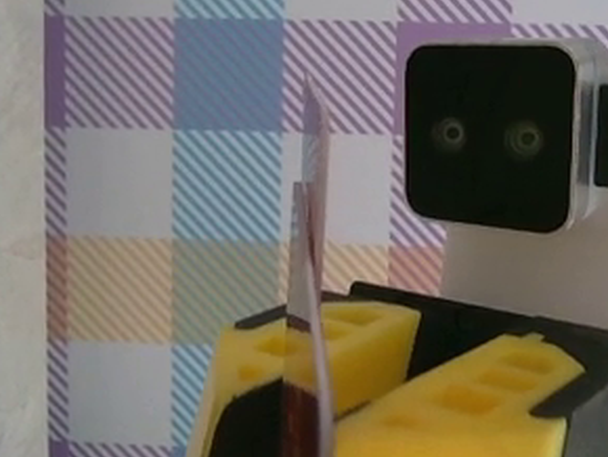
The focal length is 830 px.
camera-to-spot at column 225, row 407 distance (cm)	12
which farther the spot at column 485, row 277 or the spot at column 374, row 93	spot at column 374, row 93
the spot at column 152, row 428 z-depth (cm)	70
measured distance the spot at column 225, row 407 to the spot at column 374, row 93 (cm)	55
